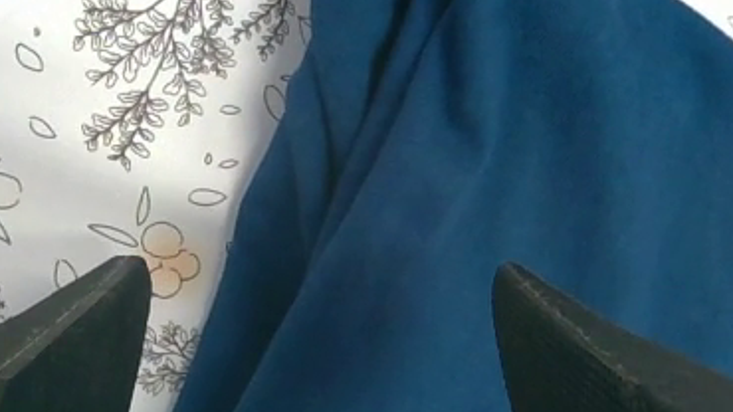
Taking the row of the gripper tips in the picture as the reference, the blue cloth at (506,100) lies above it.
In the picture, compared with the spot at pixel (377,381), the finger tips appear higher.
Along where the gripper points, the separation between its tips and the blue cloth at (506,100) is 4.3cm.
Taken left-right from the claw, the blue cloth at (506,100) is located 4.2cm to the right.
